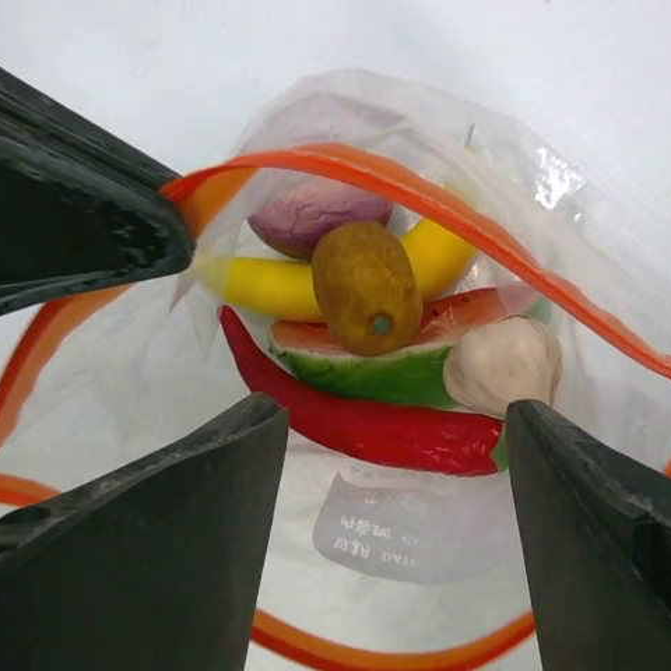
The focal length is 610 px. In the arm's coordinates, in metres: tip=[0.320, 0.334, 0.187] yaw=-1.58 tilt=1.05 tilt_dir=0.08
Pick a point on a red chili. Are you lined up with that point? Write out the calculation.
Red chili: pixel (401, 436)
Going straight down, the gripper lands at: (435, 420)
Offset right in the picture ~ -0.014 m
Offset up in the picture ~ -0.007 m
Picture right, in the arm's axes = (cos(yaw), sin(yaw)) = (cos(-1.58), sin(-1.58)) = (-0.009, -1.000)
Picture up, in the arm's axes = (-sin(yaw), cos(yaw)) = (1.000, -0.009)
Move = offset right * picture right + offset up * picture up = -0.014 * (-0.009, -1.000) + (-0.007) * (1.000, -0.009) = (-0.007, 0.014) m
New position = tip + move = (0.320, 0.334) + (-0.007, 0.014) = (0.313, 0.348) m
Length of the move = sqrt((-0.007)**2 + 0.014**2) = 0.016 m
Lined up (within 0.02 m)? 0.016 < 0.02, so yes
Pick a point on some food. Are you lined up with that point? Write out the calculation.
Food: pixel (327, 203)
Going straight down, the gripper lands at: (435, 420)
Offset right in the picture ~ -0.051 m
Offset up in the picture ~ 0.101 m
Picture right, in the arm's axes = (cos(yaw), sin(yaw)) = (cos(-1.58), sin(-1.58)) = (-0.009, -1.000)
Picture up, in the arm's axes = (-sin(yaw), cos(yaw)) = (1.000, -0.009)
Move = offset right * picture right + offset up * picture up = -0.051 * (-0.009, -1.000) + 0.101 * (1.000, -0.009) = (0.101, 0.050) m
New position = tip + move = (0.320, 0.334) + (0.101, 0.050) = (0.421, 0.384) m
Length of the move = sqrt(0.101**2 + 0.050**2) = 0.113 m
Lined up (within 0.02 m)? 0.113 >= 0.02, so no
